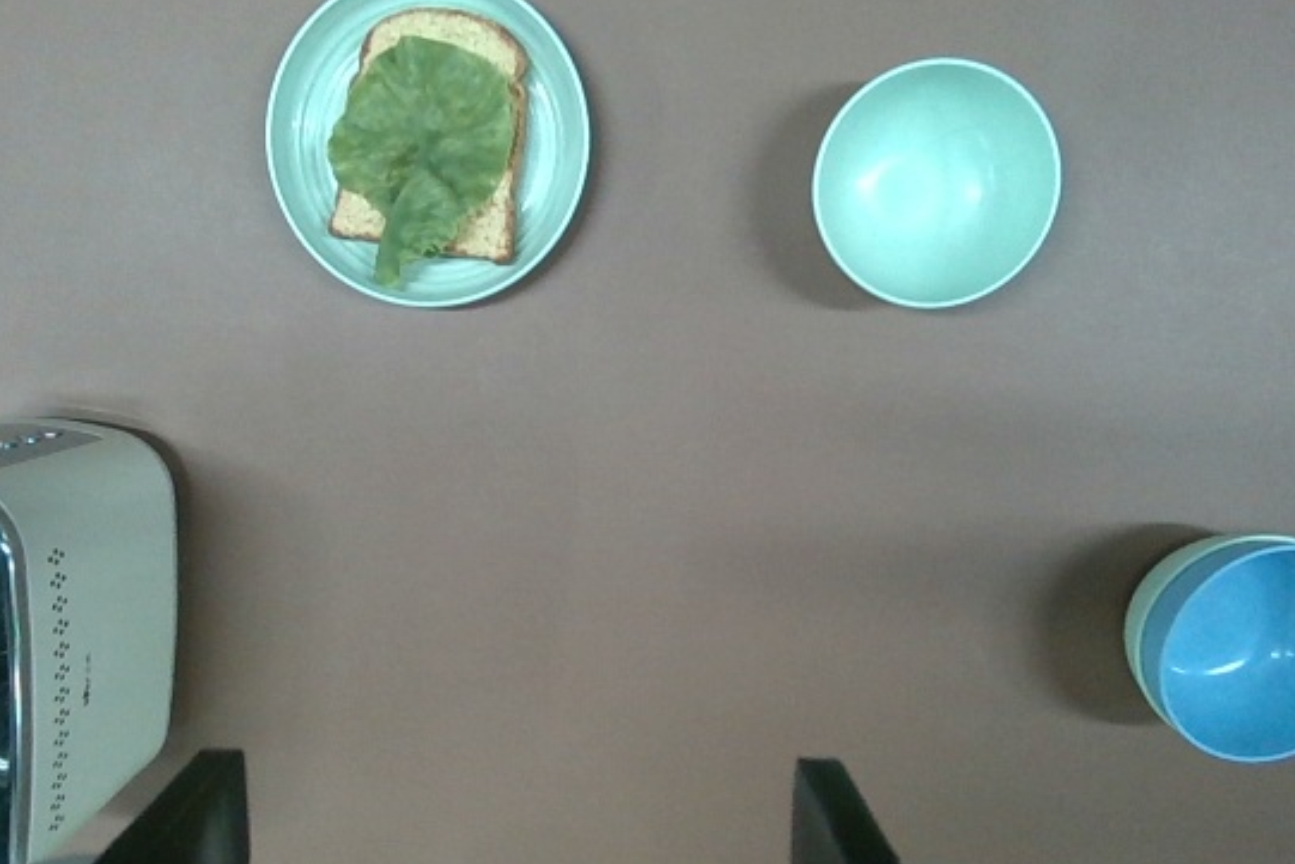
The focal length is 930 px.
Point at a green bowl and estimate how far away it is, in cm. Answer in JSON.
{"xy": [937, 183], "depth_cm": 55.6}
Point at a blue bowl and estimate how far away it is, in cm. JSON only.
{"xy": [1233, 616], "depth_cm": 58.5}
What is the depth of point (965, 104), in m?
0.527
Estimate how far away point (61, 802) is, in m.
0.526
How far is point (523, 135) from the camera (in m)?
0.563
